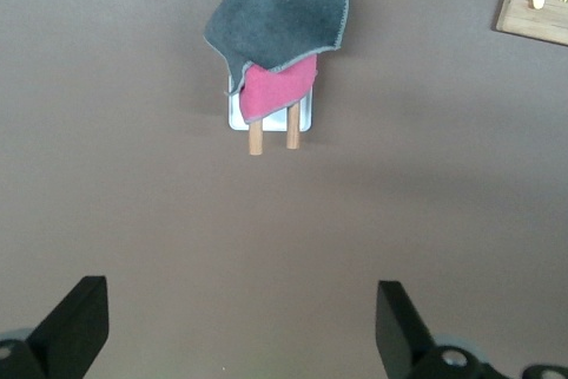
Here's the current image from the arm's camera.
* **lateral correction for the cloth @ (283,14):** right
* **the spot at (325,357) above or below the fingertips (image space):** below
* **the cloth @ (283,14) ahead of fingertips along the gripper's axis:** 0.293 meters
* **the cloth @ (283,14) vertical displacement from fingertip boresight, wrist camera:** up 0.150 meters
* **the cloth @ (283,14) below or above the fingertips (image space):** above
